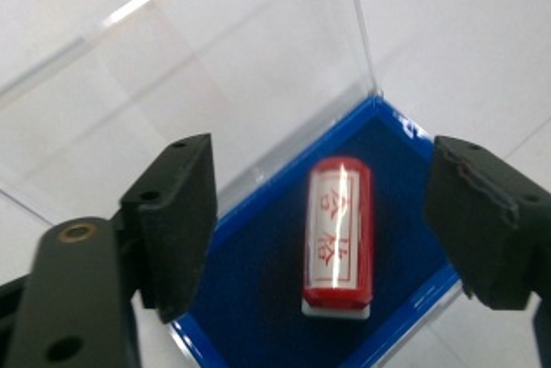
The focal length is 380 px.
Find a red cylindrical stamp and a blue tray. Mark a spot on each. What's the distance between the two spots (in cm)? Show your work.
Red cylindrical stamp: pixel (339, 250), depth ~ 13.0 cm
Blue tray: pixel (279, 360), depth ~ 14.0 cm
Difference in the image plane ~ 4.7 cm
Depth difference = 14.0 - 13.0 = 1.0 cm
Distance = sqrt(difference in the image plane**2 + depth difference**2) = sqrt(4.7**2 + 1.0**2) = 4.8 cm
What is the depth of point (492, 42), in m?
0.199
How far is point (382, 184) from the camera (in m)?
0.162
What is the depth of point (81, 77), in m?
0.216
